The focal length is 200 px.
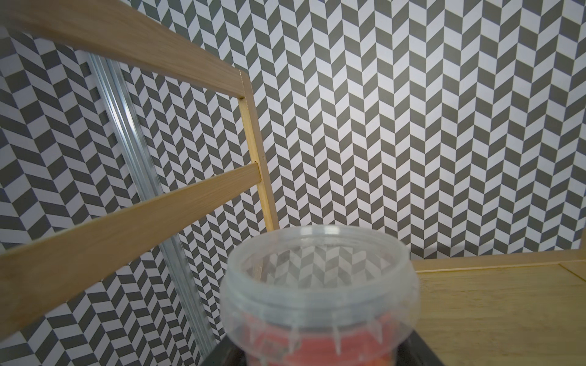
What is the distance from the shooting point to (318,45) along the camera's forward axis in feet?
1.162

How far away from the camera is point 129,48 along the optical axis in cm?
9.2

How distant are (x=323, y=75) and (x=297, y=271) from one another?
0.364m

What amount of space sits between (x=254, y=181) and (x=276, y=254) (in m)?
0.128

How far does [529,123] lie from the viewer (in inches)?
13.19

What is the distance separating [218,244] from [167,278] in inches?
5.71

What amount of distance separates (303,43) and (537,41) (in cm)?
35.1

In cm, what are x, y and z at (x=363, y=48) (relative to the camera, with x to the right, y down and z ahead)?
(8.7, -23.4, 34.4)

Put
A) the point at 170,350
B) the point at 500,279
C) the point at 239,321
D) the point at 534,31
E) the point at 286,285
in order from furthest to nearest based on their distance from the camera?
the point at 170,350 → the point at 534,31 → the point at 500,279 → the point at 286,285 → the point at 239,321

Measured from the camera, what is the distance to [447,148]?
0.368 m

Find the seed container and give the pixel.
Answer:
(320, 285)

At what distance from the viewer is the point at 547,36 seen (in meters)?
0.299

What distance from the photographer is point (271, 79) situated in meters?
0.385

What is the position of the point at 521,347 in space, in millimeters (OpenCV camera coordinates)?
(152, 102, 147)

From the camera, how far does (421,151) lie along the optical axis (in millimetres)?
377

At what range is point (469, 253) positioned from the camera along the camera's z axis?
421mm

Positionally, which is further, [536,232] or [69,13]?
[536,232]

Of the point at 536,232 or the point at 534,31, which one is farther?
the point at 536,232
